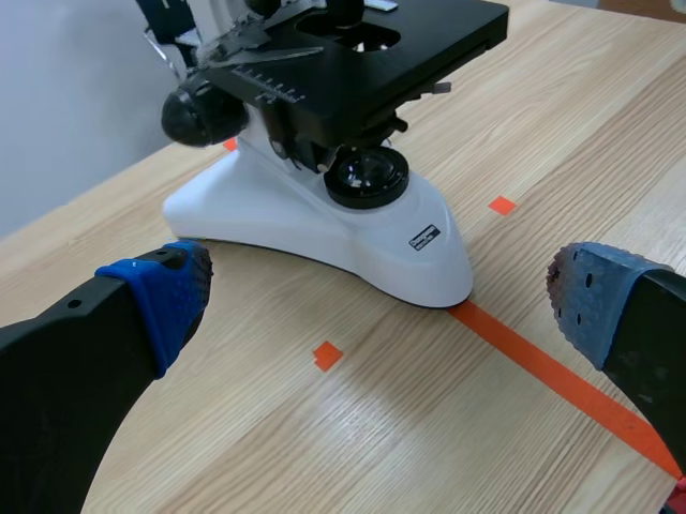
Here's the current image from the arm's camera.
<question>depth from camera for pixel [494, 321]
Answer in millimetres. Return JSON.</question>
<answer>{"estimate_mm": 316}</answer>
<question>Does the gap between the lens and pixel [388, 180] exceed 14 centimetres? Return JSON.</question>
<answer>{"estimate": true}</answer>
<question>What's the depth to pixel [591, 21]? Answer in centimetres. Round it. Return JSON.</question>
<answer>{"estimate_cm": 58}</answer>
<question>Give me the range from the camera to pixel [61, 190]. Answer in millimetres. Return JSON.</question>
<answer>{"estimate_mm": 1208}</answer>
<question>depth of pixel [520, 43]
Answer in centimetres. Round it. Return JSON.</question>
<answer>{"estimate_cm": 57}</answer>
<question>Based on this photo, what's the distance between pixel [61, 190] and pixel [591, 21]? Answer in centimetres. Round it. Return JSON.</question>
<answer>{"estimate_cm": 133}</answer>
